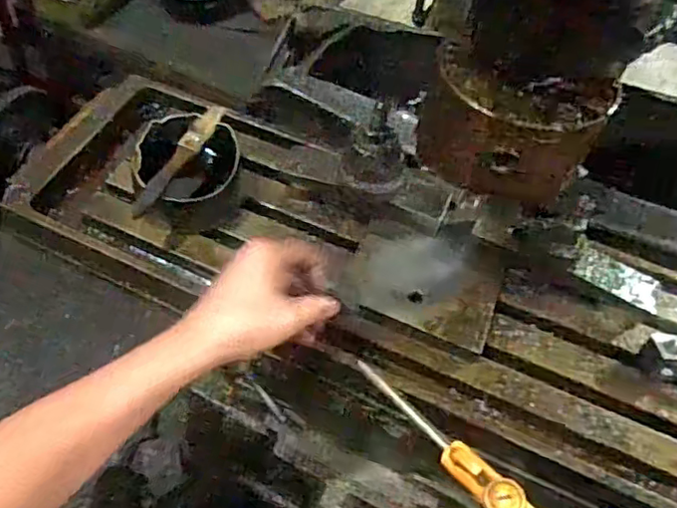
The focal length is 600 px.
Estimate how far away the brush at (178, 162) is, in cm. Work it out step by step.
Opposite edges: (219, 106), (133, 218)
Actual size across the view: about 13.3 cm
Size in the image = sqrt((219 - 133)^2 + (218 - 106)^2) = 141 px
Distance = focal length * actual size / size in the image = 600 * 13.3 / 141 = 56.6 cm
